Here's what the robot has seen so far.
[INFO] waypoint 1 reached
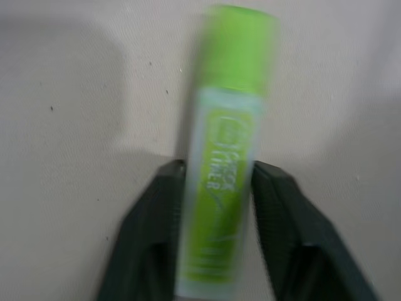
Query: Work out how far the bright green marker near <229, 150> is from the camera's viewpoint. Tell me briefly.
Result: Close to 86 millimeters.
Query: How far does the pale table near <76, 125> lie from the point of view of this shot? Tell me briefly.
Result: Close to 104 millimeters.
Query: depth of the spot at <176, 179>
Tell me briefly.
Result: The depth is 76 millimeters.
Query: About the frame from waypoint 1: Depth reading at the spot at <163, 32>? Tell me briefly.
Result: About 105 millimeters.
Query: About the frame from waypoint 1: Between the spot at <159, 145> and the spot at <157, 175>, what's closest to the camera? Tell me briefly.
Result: Looks like the spot at <157, 175>.
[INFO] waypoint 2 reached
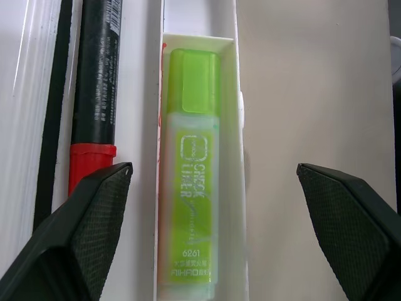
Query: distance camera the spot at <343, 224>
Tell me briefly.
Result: That's 72 millimeters.
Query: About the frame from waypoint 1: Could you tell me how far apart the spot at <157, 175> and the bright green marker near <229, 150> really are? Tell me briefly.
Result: ~26 millimeters
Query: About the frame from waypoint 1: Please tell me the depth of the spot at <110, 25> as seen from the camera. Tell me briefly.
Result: Approximately 104 millimeters.
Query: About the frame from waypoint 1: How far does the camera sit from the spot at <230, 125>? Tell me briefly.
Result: I'd say 86 millimeters.
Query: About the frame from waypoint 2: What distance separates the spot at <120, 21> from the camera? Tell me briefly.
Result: Somewhere near 124 millimeters.
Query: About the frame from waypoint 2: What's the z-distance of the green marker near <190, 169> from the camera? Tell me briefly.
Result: I'd estimate 115 millimeters.
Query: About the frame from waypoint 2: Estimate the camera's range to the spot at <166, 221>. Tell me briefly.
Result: 111 millimeters, roughly.
